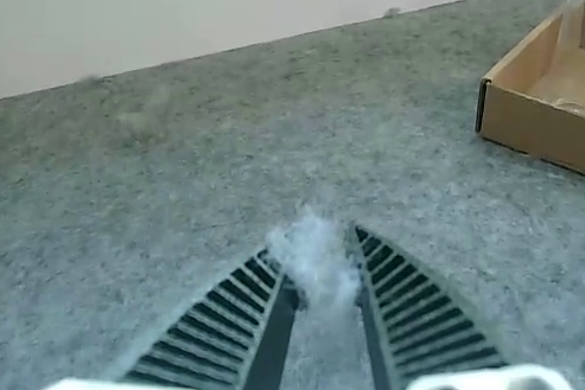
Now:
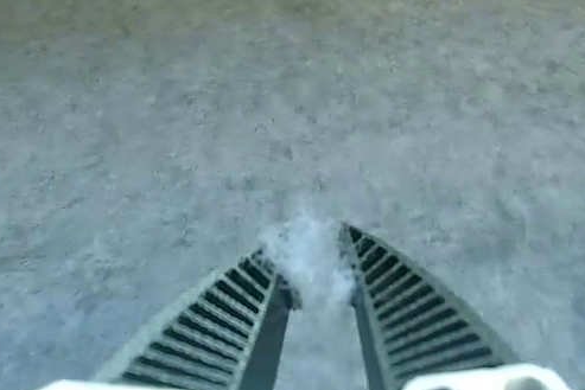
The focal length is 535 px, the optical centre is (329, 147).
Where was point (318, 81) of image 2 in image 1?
[151, 213]
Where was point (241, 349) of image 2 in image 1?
on the gripper
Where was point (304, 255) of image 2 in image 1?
moved
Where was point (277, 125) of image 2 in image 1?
[105, 270]
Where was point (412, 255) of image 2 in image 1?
hidden
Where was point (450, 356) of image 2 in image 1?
on the gripper
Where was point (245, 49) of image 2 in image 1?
[69, 195]
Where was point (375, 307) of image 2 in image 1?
on the gripper
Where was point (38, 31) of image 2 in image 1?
out of view
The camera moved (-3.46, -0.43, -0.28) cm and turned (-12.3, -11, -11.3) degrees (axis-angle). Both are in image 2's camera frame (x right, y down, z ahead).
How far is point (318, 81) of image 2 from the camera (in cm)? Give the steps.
In image 1: (151, 213)
Lens distortion: small
Corrected for the turn = (151, 213) rotated by (12.3, 11, 11.3) degrees = (261, 73)
Shift in x = 261 - 318 = -57 px
Pixels from centre = 261 - 329 = -68 px
Depth = (focal length * move right - pixels from centre * move ahead) / shift = (535 * (-3.46) - (-68) * (-0.28)) / (-57) = (-1851.1 - 19.04) / (-57) = -1870.14 / (-57) = 32.8 cm
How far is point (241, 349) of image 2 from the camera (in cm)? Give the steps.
In image 1: it moves with the camera, so can't triangulate
Estimated depth ~ 9.4 cm
